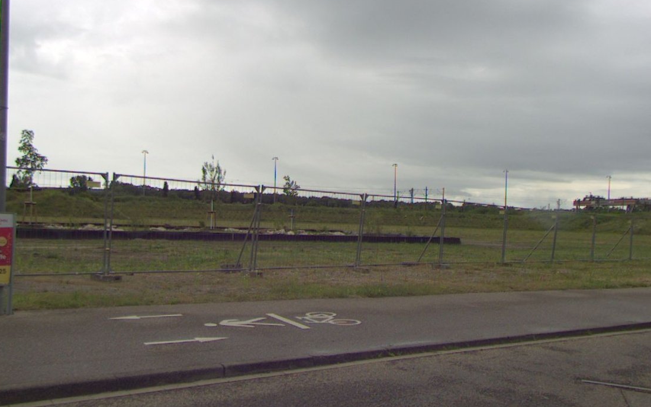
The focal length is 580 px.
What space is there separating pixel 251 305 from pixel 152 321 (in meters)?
1.77

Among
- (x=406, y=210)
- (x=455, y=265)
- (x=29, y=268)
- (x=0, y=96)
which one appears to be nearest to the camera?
(x=0, y=96)

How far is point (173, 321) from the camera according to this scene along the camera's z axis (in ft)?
23.7

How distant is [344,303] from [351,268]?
18.8 ft

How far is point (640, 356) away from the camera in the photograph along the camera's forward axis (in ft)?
23.2

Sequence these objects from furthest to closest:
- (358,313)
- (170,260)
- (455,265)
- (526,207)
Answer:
(526,207), (455,265), (170,260), (358,313)

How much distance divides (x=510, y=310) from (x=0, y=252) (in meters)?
7.49

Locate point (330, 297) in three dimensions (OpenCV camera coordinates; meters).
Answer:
(0.07, 1.52, 9.84)

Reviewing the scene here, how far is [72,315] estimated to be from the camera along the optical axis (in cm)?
710

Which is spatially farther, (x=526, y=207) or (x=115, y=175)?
(x=526, y=207)

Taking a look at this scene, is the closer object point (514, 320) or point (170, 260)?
point (514, 320)

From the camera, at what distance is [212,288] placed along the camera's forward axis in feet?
32.5

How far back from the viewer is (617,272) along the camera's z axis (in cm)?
1759

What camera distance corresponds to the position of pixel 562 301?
10.9m

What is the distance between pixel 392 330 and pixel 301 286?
351 cm

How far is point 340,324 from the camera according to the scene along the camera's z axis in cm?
761

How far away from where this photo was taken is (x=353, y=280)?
1258cm

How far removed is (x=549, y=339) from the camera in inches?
302

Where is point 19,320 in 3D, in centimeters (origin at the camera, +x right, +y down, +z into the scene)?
(-371, 136, 669)

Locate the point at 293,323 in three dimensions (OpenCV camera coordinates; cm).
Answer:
(-42, 148, 741)

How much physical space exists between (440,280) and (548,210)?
37.4 ft

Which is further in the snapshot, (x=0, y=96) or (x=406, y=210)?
(x=406, y=210)

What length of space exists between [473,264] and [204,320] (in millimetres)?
12244
